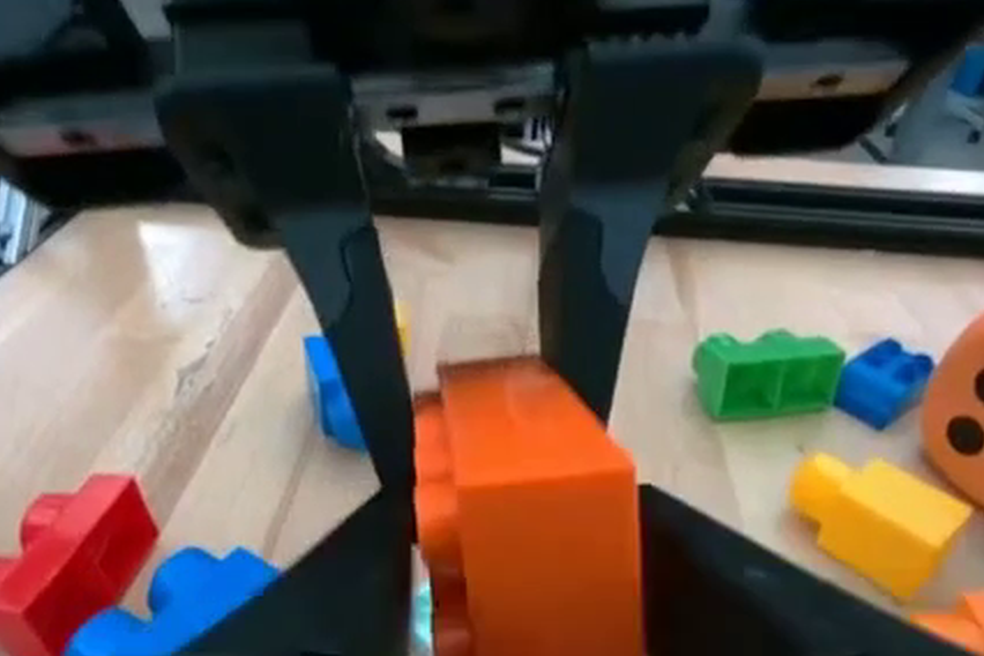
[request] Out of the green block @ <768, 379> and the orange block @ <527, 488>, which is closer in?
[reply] orange block
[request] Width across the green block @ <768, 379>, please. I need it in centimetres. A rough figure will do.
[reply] 4
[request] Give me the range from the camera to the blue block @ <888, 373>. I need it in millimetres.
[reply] 364
